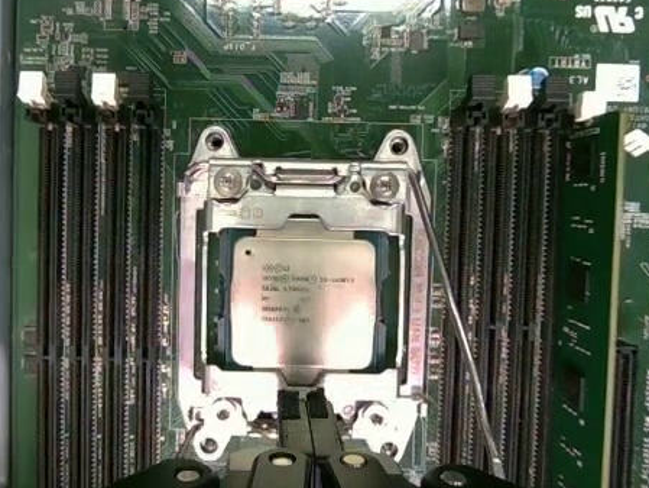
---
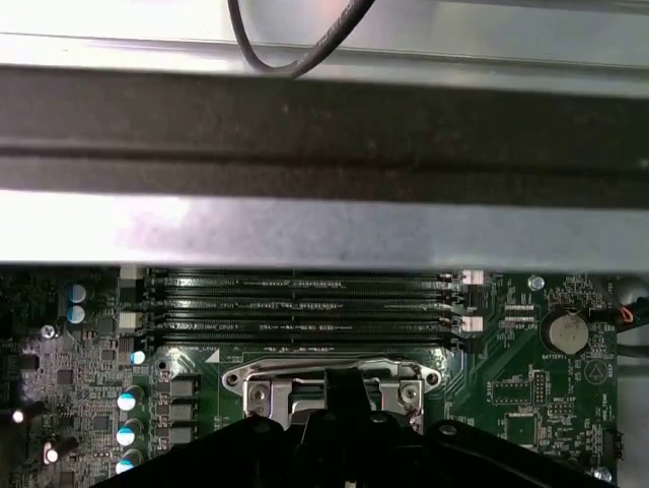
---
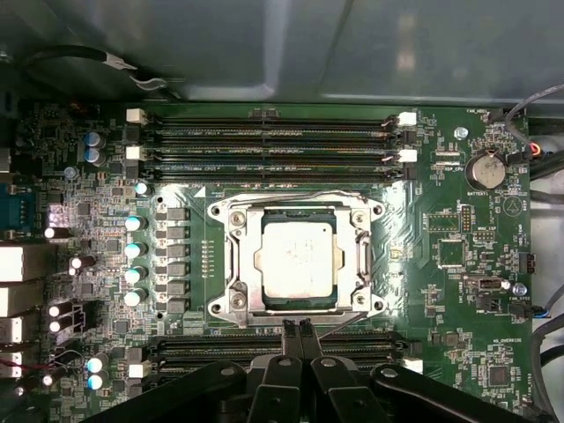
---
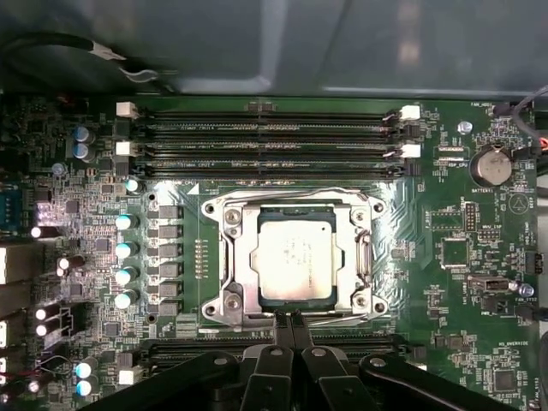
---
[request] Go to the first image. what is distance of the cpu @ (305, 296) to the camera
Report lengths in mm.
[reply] 173
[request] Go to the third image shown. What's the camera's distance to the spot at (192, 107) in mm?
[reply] 206
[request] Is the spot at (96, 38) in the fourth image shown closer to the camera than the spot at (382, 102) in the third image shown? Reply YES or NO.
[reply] YES
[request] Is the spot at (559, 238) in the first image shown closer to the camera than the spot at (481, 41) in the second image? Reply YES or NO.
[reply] YES
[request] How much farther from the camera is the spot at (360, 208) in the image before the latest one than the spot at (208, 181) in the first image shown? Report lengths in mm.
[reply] 34
